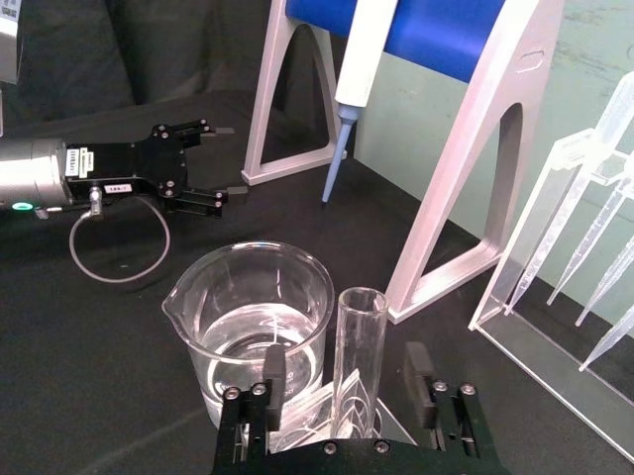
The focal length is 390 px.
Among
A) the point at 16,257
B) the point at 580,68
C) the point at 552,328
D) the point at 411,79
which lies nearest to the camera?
the point at 552,328

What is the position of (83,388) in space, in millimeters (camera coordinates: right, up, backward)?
(-187, -121, -310)

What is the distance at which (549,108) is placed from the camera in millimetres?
622

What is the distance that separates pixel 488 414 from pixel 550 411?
0.049 m

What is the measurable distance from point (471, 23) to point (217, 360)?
10.71 inches

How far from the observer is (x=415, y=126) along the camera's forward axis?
859 millimetres

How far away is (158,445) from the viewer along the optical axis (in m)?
0.281

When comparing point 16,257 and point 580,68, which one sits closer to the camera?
point 16,257

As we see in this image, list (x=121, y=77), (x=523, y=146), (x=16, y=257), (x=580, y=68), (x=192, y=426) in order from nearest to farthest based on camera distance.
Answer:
(x=192, y=426), (x=523, y=146), (x=16, y=257), (x=580, y=68), (x=121, y=77)

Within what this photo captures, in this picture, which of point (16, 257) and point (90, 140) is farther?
point (90, 140)

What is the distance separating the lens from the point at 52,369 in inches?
12.65

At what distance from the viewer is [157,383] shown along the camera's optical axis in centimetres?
31.6

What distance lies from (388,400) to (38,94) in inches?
27.91

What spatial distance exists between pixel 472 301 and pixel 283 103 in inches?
26.98

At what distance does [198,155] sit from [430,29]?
403mm

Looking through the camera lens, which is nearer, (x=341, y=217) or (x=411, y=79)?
(x=341, y=217)

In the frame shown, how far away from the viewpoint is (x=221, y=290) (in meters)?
0.259

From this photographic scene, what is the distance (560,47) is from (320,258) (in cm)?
49.3

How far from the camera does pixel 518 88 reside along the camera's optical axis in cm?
26.5

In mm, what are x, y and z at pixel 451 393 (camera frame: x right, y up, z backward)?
(49, -57, -141)

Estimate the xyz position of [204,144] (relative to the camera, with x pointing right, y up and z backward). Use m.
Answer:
(-0.178, 0.149, -0.620)

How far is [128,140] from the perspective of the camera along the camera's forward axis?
0.627 m

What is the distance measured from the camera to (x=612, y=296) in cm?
64.8
